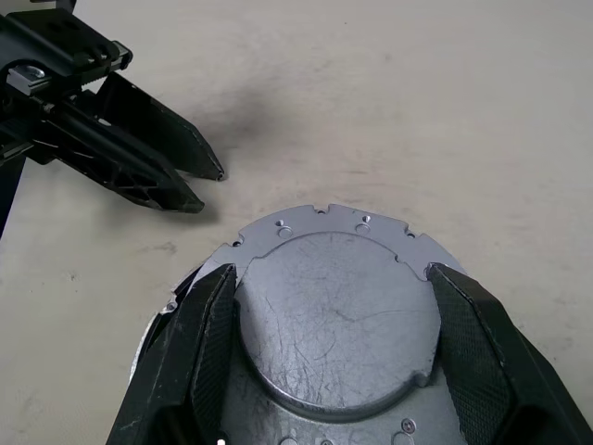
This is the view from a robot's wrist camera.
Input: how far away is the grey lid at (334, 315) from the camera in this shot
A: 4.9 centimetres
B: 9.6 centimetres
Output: B
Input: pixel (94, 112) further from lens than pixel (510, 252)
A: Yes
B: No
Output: A
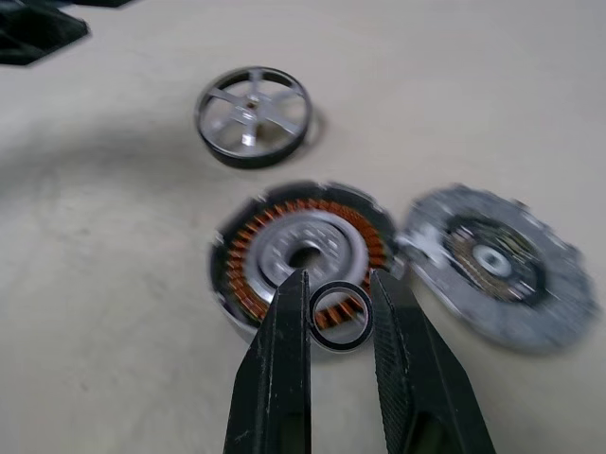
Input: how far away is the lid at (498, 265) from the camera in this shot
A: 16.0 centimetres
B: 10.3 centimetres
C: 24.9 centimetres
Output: A
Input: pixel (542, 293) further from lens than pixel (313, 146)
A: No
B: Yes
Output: A
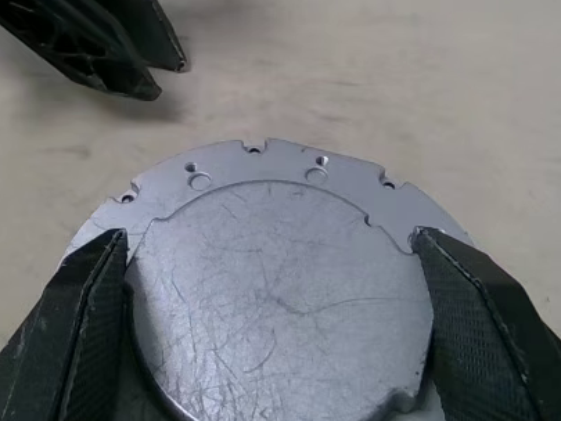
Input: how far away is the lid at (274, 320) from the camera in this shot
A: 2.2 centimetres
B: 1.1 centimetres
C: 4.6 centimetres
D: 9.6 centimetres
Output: D
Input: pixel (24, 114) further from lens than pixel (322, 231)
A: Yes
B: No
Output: A
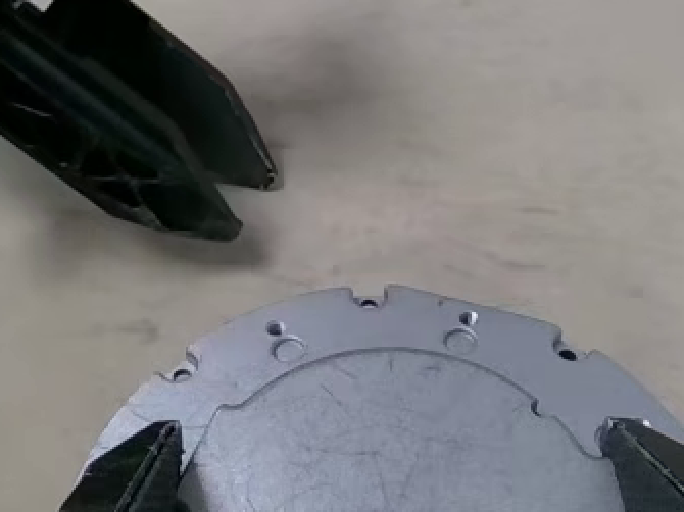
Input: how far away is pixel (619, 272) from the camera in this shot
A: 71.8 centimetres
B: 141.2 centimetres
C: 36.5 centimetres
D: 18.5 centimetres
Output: D
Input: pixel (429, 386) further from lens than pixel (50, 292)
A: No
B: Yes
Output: A
